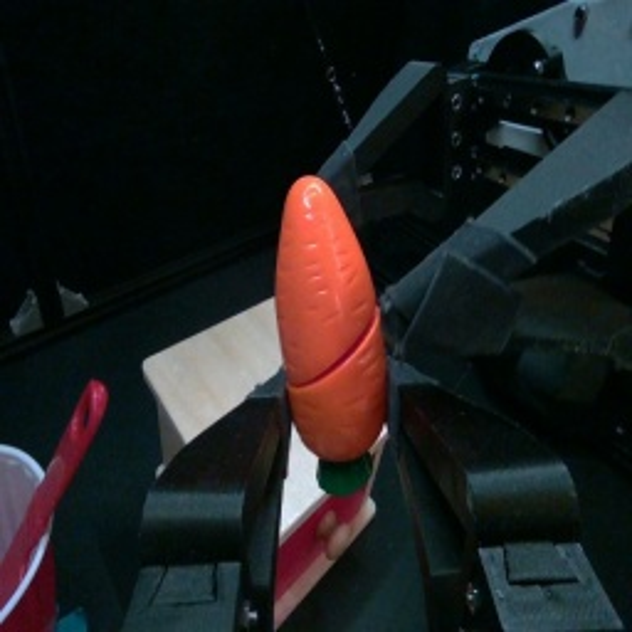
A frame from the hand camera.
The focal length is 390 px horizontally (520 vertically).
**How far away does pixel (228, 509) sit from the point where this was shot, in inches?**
2.8 in.

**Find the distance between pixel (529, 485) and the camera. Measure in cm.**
About 7.2 cm from the camera.

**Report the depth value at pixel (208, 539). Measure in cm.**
That's 7.0 cm.

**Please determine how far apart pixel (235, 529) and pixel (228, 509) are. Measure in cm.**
~0.3 cm

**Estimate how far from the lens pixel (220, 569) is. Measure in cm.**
It's 7.0 cm away.

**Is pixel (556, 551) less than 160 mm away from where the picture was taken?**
yes

